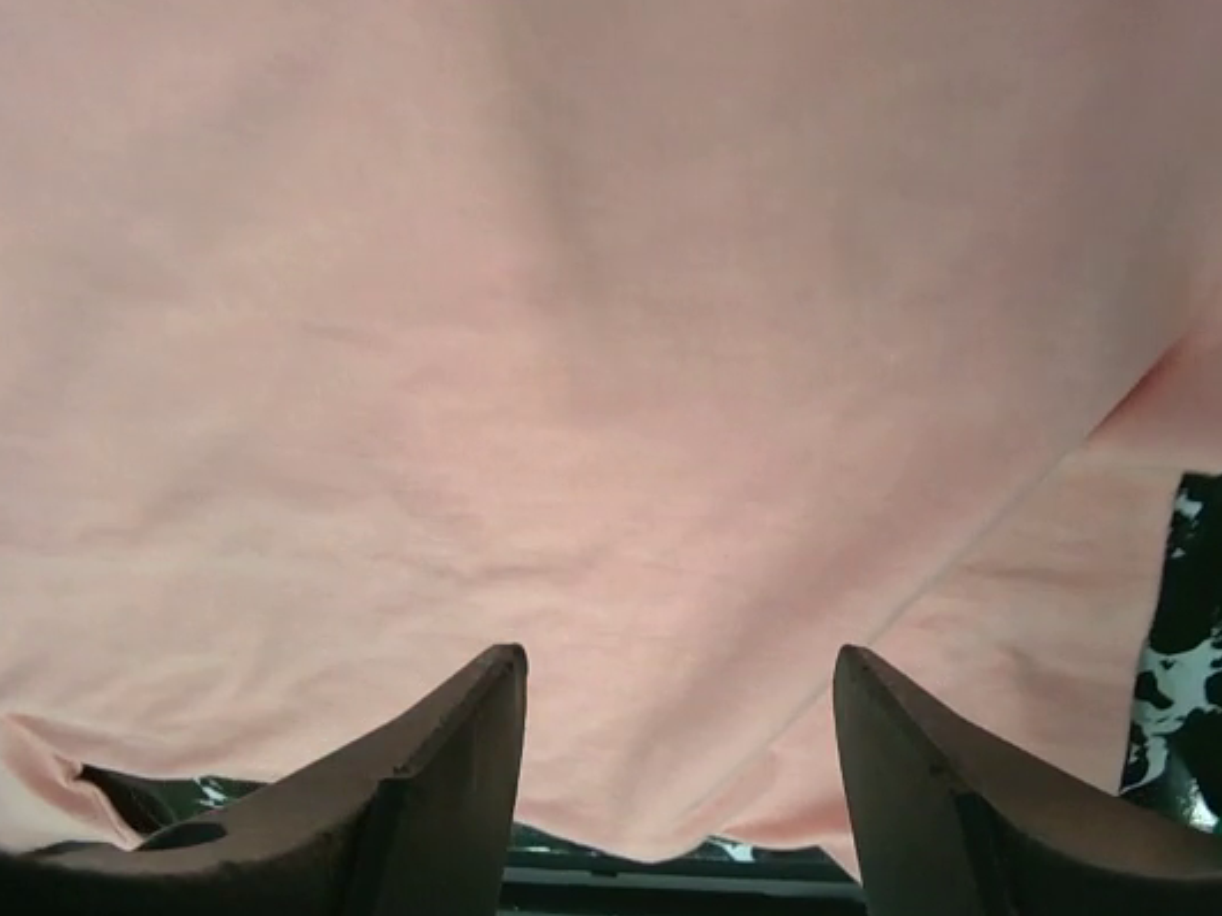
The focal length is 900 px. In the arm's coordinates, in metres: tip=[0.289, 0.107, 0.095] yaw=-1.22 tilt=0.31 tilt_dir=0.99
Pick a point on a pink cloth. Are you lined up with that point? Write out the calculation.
Pink cloth: at (686, 341)
Where the gripper would land: (747, 425)
Gap right in the image ≈ -0.015 m
Gap up in the image ≈ 0.021 m
Image right, in the arm's axes = (cos(yaw), sin(yaw)) = (cos(-1.22), sin(-1.22)) = (0.344, -0.939)
Image up, in the arm's axes = (-sin(yaw), cos(yaw)) = (0.939, 0.344)
Move = gap right × image right + gap up × image up = -0.015 × (0.344, -0.939) + 0.021 × (0.939, 0.344) = (0.015, 0.021) m
Goal = tip + move = (0.289, 0.107) + (0.015, 0.021) = (0.304, 0.128) m
Distance to move = √(0.015² + 0.021²) = 0.026 m
Lined up (within 0.02 m)? 0.026 ≥ 0.02, so no
